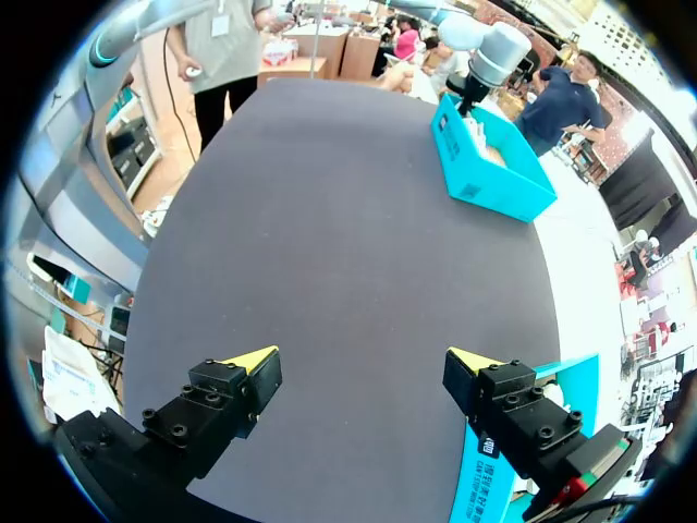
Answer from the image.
So how far away from us is the spot at pixel column 316, row 169 in this picture, in mm? Number only.
465
depth from camera for the spot at pixel column 457, row 288
[mm] Number only.
414
Depth to the spot at pixel column 369, row 107, please. [mm] Number only.
631
